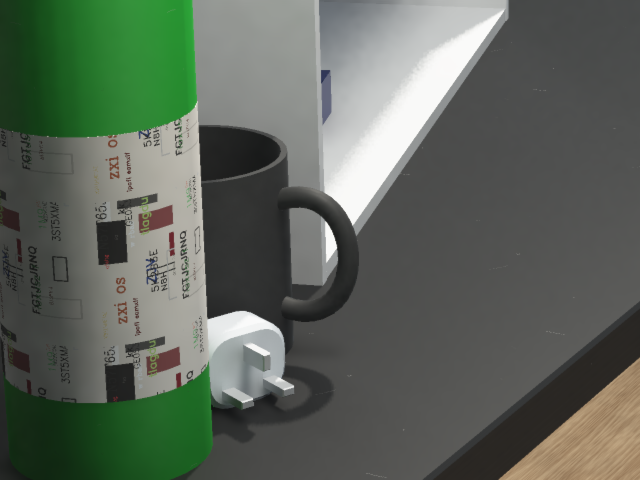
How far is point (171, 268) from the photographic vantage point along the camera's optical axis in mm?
1099

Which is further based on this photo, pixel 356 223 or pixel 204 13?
pixel 356 223

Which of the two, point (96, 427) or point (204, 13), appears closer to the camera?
point (96, 427)

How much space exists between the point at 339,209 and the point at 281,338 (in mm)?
66

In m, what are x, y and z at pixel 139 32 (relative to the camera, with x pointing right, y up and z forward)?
(-0.071, 0.082, 1.058)

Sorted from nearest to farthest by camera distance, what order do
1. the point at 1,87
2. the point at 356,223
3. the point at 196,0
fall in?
the point at 1,87, the point at 196,0, the point at 356,223

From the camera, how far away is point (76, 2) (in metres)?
1.046

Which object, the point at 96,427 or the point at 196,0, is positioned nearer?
the point at 96,427

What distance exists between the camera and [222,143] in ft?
4.185

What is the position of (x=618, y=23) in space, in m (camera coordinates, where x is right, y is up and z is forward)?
(0.198, 0.144, 1.776)

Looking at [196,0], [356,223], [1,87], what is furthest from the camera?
[356,223]

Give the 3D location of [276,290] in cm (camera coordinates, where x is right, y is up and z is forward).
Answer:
(-2.0, -2.3, 123.5)

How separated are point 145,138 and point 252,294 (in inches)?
6.62

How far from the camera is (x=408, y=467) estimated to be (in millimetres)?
1132

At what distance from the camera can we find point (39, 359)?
1.105 meters

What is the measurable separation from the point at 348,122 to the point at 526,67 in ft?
0.570

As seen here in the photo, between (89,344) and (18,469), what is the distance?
0.077 meters

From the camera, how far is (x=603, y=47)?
1.723 m

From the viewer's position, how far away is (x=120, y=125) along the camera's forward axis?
1.066m

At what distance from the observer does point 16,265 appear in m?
1.098

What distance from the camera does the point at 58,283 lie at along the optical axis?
1089mm

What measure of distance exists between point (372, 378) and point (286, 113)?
15.7cm

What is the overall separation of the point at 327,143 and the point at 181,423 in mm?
426
